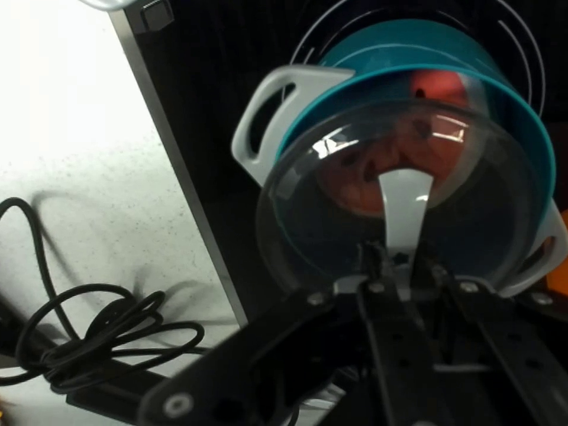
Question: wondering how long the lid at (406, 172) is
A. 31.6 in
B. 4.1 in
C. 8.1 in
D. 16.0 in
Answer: B.

